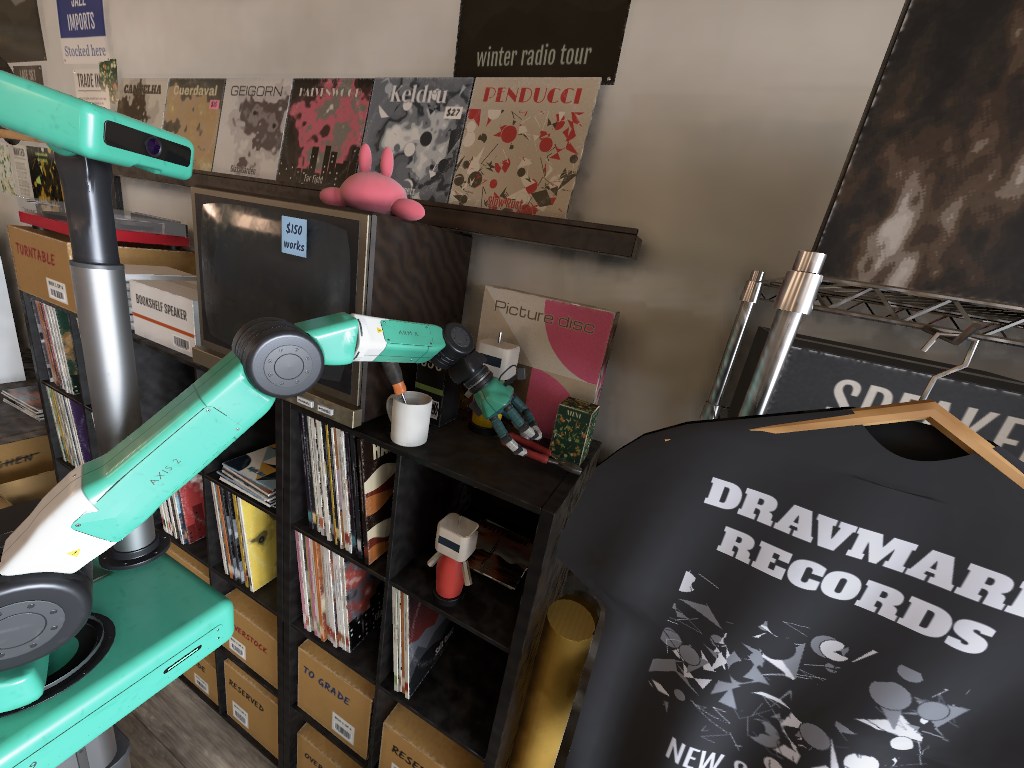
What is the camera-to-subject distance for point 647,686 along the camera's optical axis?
1.667 feet

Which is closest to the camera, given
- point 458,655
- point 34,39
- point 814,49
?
point 814,49

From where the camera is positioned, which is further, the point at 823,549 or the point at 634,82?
the point at 634,82

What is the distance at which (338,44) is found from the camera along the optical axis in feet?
3.682

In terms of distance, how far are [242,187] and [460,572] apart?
4.382ft

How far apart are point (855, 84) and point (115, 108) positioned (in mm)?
2449

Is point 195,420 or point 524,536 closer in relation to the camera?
point 195,420

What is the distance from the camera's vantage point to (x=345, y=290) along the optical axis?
2.560ft

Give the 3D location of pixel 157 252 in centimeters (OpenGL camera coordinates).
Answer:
(-125.1, 46.4, -141.2)

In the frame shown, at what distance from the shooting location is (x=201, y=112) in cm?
136.7

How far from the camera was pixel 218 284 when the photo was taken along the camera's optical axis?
924 millimetres

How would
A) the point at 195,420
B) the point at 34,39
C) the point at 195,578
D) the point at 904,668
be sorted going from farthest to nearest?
1. the point at 34,39
2. the point at 195,578
3. the point at 195,420
4. the point at 904,668

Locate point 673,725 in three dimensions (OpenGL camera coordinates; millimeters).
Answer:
(196, -413, -485)

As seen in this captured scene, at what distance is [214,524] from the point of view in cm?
123.0

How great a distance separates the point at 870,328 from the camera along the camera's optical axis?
2.509 feet

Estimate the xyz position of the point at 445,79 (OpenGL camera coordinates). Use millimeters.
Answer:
(-167, 762, -1002)

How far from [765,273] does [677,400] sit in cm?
31.8

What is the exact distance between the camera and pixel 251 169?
1.278 m

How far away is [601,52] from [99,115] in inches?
34.33

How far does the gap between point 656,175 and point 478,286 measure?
500 millimetres

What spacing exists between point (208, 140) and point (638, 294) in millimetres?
1519

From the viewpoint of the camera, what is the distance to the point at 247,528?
45.38 inches

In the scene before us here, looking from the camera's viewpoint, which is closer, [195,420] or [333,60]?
[195,420]
